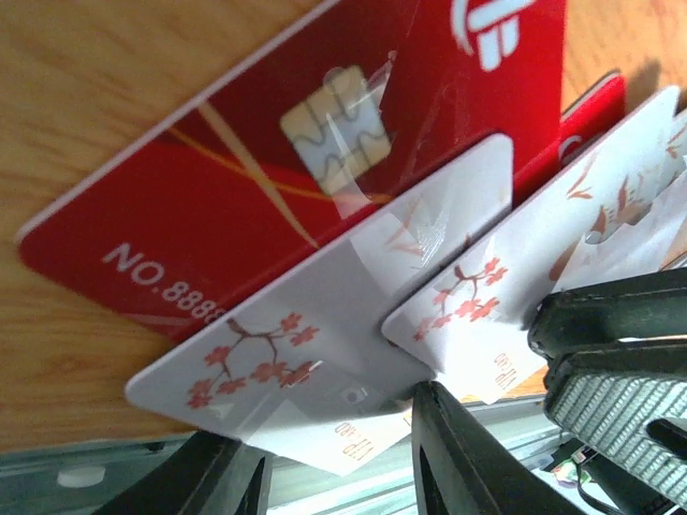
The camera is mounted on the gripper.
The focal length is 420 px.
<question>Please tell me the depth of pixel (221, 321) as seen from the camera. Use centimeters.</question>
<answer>5</answer>
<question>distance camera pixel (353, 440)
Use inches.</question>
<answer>4</answer>
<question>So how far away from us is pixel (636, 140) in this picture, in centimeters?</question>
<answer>6</answer>
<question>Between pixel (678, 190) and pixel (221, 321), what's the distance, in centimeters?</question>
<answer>10</answer>
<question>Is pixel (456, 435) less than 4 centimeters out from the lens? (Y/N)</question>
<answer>N</answer>
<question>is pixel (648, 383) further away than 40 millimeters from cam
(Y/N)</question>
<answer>Y</answer>
